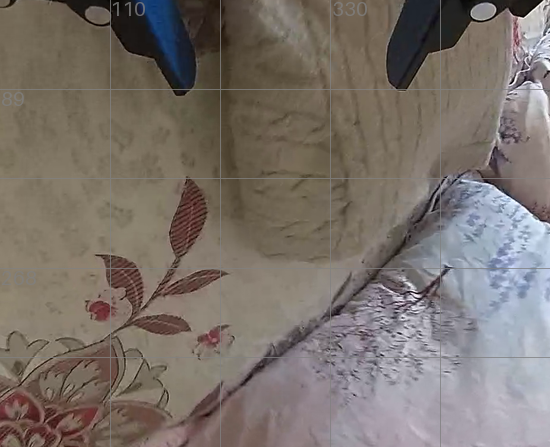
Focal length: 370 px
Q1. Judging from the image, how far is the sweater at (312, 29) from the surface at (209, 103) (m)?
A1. around 0.06 m

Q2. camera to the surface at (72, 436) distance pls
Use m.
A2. around 0.17 m

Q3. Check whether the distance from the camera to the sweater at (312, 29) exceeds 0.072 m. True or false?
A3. true

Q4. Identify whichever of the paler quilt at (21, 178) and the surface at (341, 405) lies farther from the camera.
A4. the surface at (341, 405)

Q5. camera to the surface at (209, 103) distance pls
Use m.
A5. around 0.15 m

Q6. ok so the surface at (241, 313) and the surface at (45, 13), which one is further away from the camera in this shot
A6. the surface at (241, 313)

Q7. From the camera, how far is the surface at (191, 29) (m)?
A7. around 0.13 m

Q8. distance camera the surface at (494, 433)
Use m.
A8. around 0.17 m

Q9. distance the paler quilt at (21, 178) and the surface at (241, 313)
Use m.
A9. around 0.15 m

